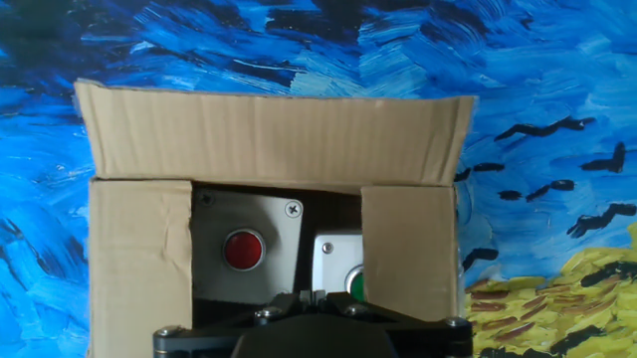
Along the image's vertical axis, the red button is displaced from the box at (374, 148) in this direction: down.
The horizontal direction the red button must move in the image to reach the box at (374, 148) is right.
